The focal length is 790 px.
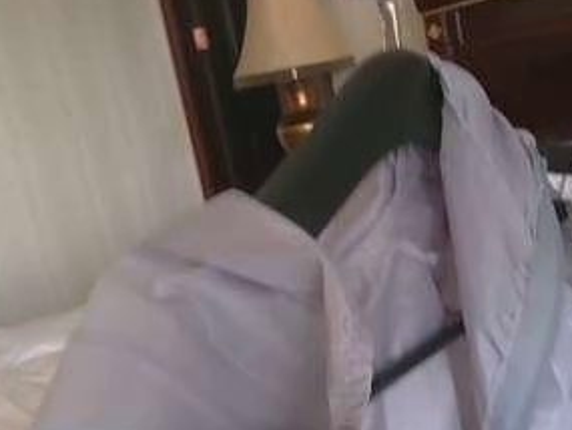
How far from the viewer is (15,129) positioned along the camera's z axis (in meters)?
3.631

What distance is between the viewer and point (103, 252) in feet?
12.679

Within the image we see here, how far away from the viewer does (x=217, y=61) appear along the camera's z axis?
4.028 meters

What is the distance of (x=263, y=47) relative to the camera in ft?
9.126

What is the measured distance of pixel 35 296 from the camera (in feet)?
12.043

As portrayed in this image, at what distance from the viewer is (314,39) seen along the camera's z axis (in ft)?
8.999

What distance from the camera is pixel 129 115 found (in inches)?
155.52
